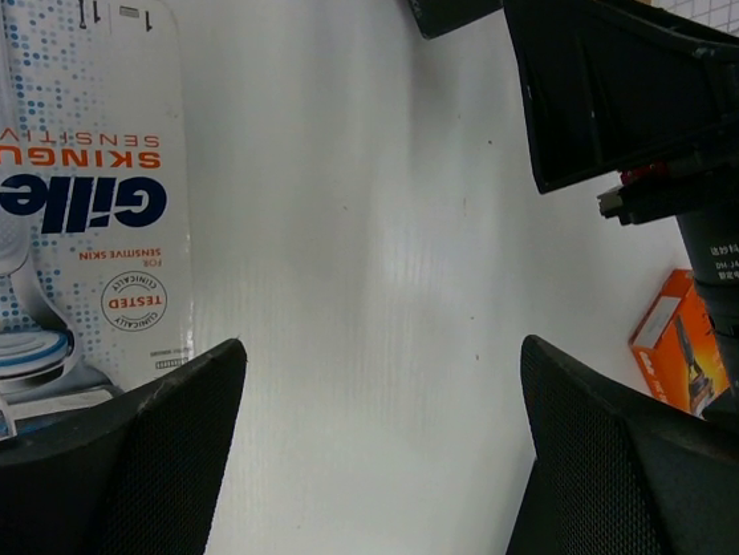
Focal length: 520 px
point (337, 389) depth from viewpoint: 27.8 centimeters.
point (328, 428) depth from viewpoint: 27.6 centimeters.
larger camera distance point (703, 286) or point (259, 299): Point (259, 299).
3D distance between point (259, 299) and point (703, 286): 19.2 centimeters.
